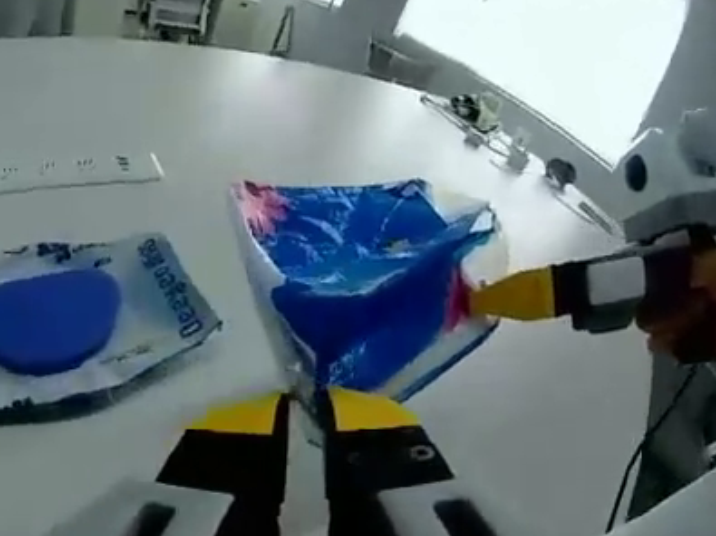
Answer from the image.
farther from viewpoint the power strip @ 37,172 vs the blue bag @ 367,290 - the power strip
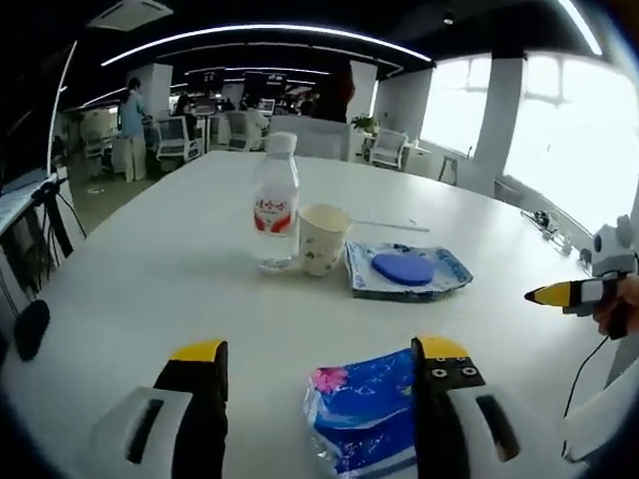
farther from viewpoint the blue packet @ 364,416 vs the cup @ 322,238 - the cup
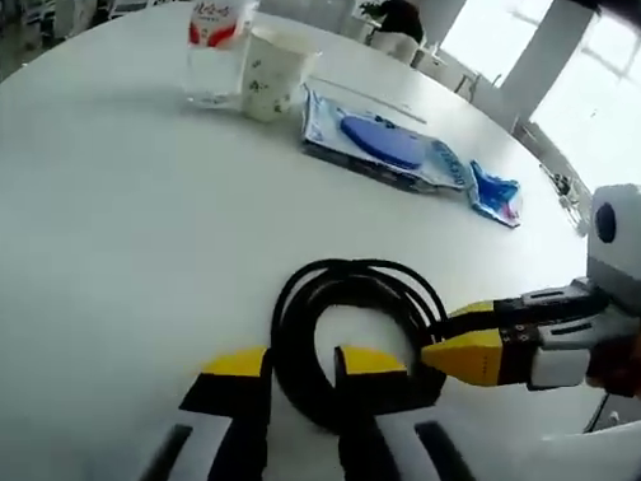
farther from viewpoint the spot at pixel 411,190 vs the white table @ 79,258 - the spot at pixel 411,190
